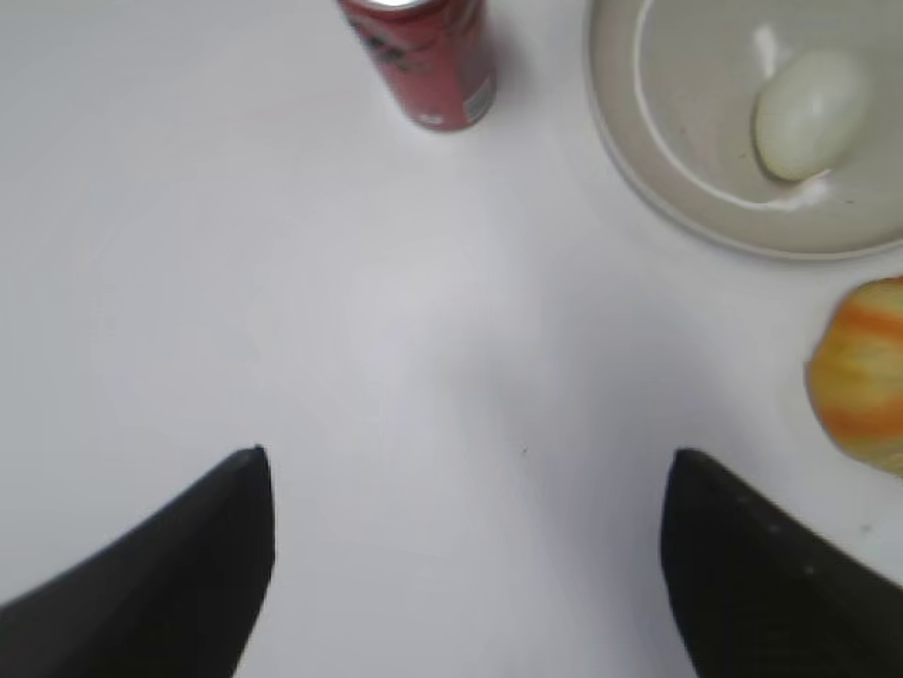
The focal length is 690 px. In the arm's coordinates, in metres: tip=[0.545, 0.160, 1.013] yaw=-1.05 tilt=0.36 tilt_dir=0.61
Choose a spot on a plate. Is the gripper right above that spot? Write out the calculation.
Plate: at (621, 115)
Where the gripper would land: (477, 382)
Error right in the picture ≈ 0.069 m
Error up in the picture ≈ 0.133 m
Picture right, in the arm's axes = (cos(yaw), sin(yaw)) = (cos(-1.05), sin(-1.05)) = (0.498, -0.867)
Picture up, in the arm's axes = (-sin(yaw), cos(yaw)) = (0.867, 0.498)
Move = error right × picture right + error up × picture up = 0.069 × (0.498, -0.867) + 0.133 × (0.867, 0.498) = (0.150, 0.006) m
Target = tip + move = (0.545, 0.160) + (0.150, 0.006) = (0.695, 0.166) m
Distance to move = √(0.150² + 0.006²) = 0.150 m
Lined up (within 0.02 m)? 0.150 ≥ 0.02, so no
